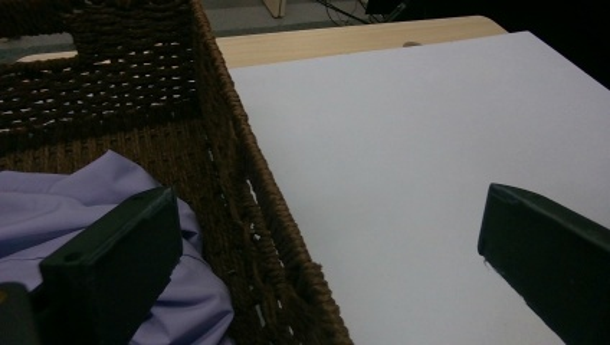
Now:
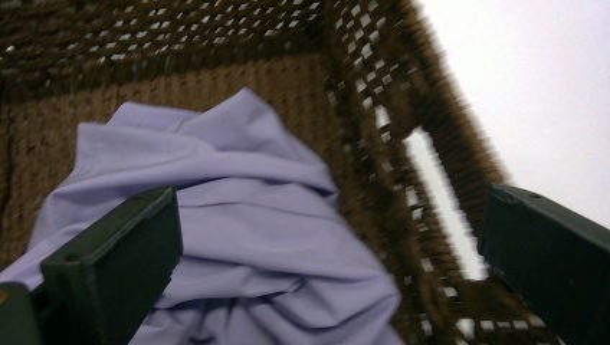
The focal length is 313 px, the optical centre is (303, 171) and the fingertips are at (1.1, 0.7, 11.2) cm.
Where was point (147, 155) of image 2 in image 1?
[12, 214]
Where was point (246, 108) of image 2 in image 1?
[112, 167]
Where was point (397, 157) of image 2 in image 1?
[240, 196]
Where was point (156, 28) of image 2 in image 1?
[40, 103]
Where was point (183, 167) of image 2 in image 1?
[45, 221]
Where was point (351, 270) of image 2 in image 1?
[189, 293]
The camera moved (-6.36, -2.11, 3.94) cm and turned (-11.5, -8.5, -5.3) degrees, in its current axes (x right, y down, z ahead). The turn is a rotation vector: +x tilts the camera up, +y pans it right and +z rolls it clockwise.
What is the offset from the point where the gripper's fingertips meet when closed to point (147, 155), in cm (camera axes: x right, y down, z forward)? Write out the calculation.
Match in image 1: (12, 214)
Lens distortion: small
Corrected for the turn = (12, 214) rotated by (11.5, 8.5, 5.3) degrees = (89, 128)
Shift in x = 89 - 147 = -58 px
Pixels from centre = 89 - 303 = -214 px
Depth = (focal length * move right - pixels from centre * move ahead) / shift = (313 * (-6.36) - (-214) * 3.94) / (-58) = (-1990.68 - (-843.16)) / (-58) = -1147.52 / (-58) = 19.8 cm
Right of the camera = (x - centre x) * depth / focal length = (147 - 303) * 19.8 / 313 = -9.9 cm
Down from the camera = (y - centre y) * depth / focal length = (155 - 171) * 19.8 / 313 = -1.0 cm
From the fingertips = (right, down, depth) - fingertips = (-9.9, -1.0, 19.8) - (1.1, 0.7, 11.2) = (-11.0, -1.7, 8.6) cm
Is that point where the fingertips would close? no
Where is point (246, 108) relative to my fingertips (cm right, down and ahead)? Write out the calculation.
Match in image 1: (112, 167)
Lens distortion: small
Corrected for the turn = (112, 167) rotated by (11.5, 8.5, 5.3) degrees = (171, 91)
Shift in x = 171 - 246 = -75 px
Pixels from centre = 171 - 303 = -132 px
Depth = (focal length * move right - pixels from centre * move ahead) / shift = (313 * (-6.36) - (-132) * 3.94) / (-75) = (-1990.68 - (-520.08)) / (-75) = -1470.6 / (-75) = 19.6 cm
Right of the camera = (x - centre x) * depth / focal length = (246 - 303) * 19.6 / 313 = -3.6 cm
Down from the camera = (y - centre y) * depth / focal length = (108 - 171) * 19.6 / 313 = -3.9 cm
From the fingertips = (right, down, depth) - fingertips = (-3.6, -3.9, 19.6) - (1.1, 0.7, 11.2) = (-4.7, -4.6, 8.4) cm
Is that point where the fingertips would close? no
